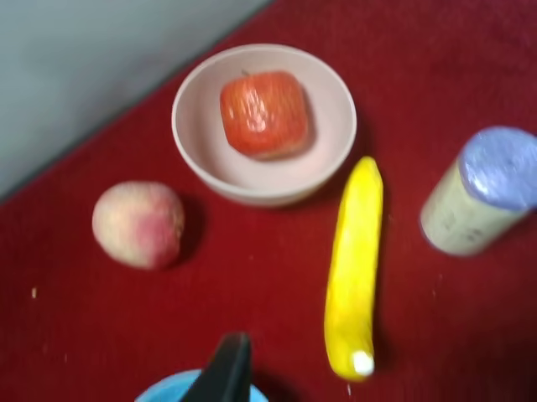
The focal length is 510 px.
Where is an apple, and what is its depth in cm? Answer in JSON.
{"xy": [263, 110], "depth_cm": 40.2}
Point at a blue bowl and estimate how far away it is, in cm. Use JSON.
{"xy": [169, 389], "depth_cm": 31.8}
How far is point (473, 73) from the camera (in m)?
0.509
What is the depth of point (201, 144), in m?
0.429
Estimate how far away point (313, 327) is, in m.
0.388
